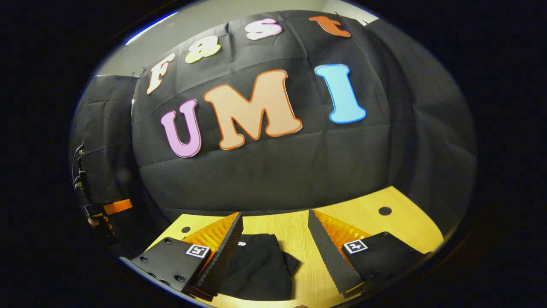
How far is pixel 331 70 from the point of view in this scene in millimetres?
449

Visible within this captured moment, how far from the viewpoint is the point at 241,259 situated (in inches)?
12.83

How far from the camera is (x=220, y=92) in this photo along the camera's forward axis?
51.9cm

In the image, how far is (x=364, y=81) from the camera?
0.438m

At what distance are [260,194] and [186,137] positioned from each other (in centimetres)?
48.9

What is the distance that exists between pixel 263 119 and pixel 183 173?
0.528 metres

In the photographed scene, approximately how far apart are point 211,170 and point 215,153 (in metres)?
0.091

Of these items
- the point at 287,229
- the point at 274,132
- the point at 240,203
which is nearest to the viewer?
the point at 287,229

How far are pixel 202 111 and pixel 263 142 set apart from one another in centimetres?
33.4

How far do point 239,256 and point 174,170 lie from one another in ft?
2.029

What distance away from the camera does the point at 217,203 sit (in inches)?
26.75

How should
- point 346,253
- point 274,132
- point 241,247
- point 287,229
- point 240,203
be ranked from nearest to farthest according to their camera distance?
point 346,253 → point 241,247 → point 287,229 → point 274,132 → point 240,203

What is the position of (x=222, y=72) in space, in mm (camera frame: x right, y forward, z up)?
(-227, 495, 505)

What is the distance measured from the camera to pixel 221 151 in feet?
1.959

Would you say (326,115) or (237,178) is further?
(237,178)

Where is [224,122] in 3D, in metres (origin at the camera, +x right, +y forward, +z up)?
(-0.200, 0.558, 0.222)

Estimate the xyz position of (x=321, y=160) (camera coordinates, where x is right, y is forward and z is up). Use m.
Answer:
(0.215, 0.571, 0.034)

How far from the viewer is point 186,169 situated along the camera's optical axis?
647 millimetres

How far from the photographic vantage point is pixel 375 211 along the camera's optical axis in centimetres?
39.3

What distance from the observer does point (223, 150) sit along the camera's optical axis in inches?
23.42

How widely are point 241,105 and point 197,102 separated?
0.233 meters

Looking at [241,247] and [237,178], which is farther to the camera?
[237,178]

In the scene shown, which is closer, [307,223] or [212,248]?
[212,248]
